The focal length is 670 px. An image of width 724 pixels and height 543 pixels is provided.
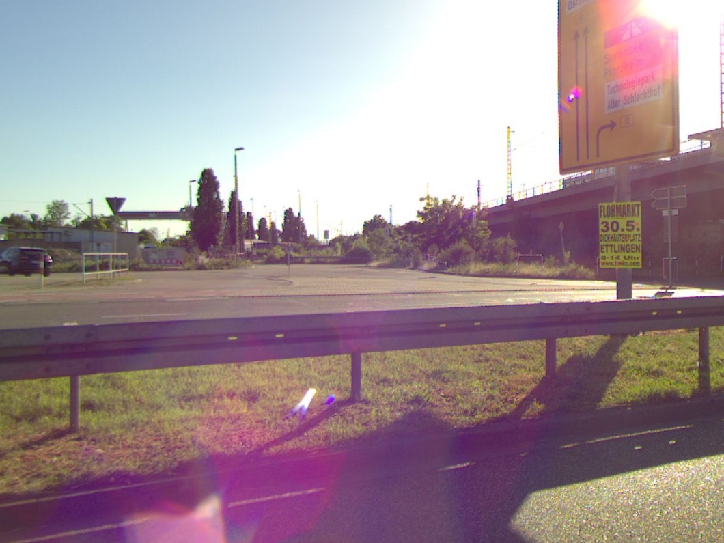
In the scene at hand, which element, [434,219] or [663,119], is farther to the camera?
[434,219]

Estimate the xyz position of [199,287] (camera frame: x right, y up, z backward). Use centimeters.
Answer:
(-439, -42, -1931)

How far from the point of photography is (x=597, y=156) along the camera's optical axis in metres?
9.38

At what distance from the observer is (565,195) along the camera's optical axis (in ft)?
209

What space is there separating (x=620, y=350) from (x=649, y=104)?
333 cm

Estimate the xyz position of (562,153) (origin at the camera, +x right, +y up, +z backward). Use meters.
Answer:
(3.13, 1.77, -10.10)

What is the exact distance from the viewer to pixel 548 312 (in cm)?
579

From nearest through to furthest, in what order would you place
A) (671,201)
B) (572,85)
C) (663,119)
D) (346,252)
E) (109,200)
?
1. (663,119)
2. (572,85)
3. (671,201)
4. (109,200)
5. (346,252)

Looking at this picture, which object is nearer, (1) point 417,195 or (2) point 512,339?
(2) point 512,339

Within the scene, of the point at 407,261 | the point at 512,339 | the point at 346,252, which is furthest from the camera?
the point at 346,252

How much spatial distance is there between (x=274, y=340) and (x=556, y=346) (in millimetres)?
3743

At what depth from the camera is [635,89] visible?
8.64 m

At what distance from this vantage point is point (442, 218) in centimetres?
6182

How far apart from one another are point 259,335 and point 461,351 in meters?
2.94

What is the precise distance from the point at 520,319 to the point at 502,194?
72222mm

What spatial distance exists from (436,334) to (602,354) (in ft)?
7.71

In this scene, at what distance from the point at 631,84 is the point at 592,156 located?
3.87 ft

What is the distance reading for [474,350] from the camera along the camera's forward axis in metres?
7.24

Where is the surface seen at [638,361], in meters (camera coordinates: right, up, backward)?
(2.76, -0.87, -6.45)

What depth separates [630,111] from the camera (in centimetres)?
866

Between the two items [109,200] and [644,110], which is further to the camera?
[109,200]

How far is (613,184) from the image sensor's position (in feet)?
173

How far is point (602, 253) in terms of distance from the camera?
38003 millimetres
